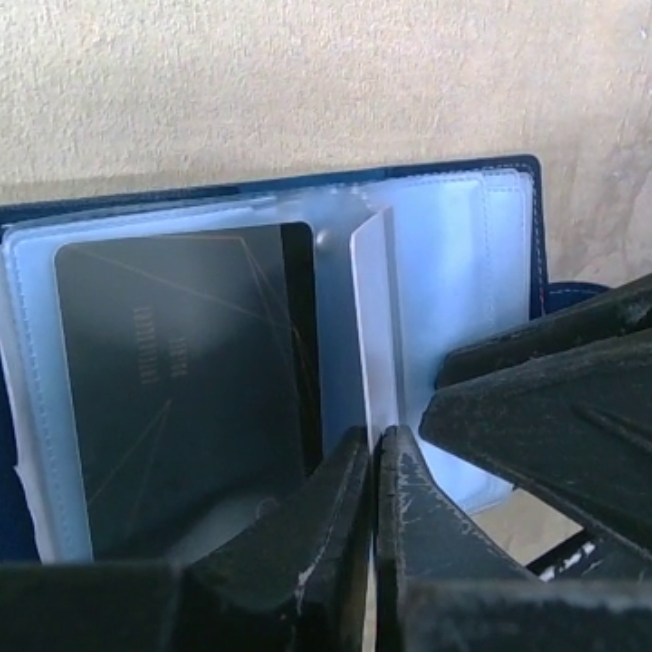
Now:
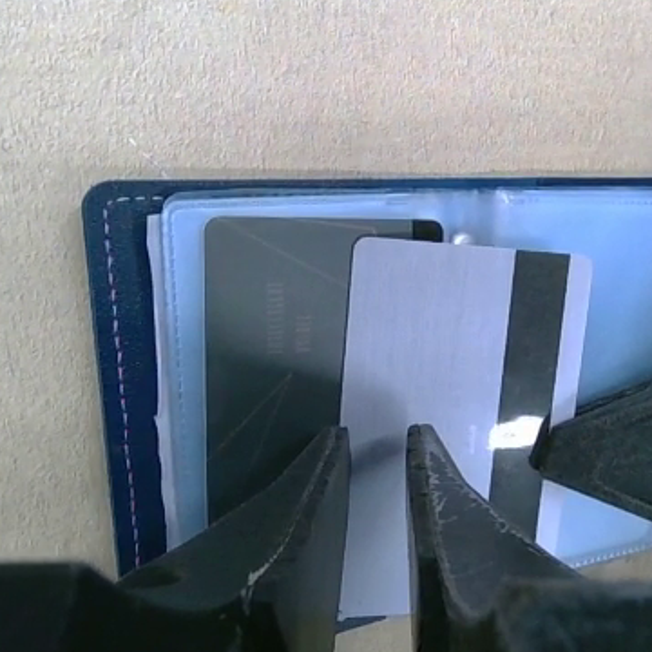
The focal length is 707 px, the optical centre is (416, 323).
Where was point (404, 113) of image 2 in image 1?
[235, 93]
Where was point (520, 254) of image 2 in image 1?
moved
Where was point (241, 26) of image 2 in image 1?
out of view
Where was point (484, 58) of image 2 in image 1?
[319, 38]
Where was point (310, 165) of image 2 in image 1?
[130, 148]
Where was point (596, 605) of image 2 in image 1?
on the gripper
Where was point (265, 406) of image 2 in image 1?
moved
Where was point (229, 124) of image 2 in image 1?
[31, 99]
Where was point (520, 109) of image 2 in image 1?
[357, 93]
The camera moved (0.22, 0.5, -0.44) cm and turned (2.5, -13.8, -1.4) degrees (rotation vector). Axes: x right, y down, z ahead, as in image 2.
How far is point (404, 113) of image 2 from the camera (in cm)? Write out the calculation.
In image 1: (235, 93)
Lens distortion: small
Corrected for the turn = (235, 93) rotated by (-2.5, 13.8, 1.4) degrees = (415, 131)
Shift in y = 131 - 113 = 18 px
Pixels from centre = 131 - 323 = -192 px
Depth = (focal length · move down - pixels from centre · move ahead) / shift = (707 · 0.5 - (-192) · (-0.44)) / 18 = (353.5 - 84.48) / 18 = 269.02 / 18 = 14.9 cm
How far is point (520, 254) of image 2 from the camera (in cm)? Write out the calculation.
In image 1: it moved, so can't triangulate
Estimated depth ≈ 15.8 cm
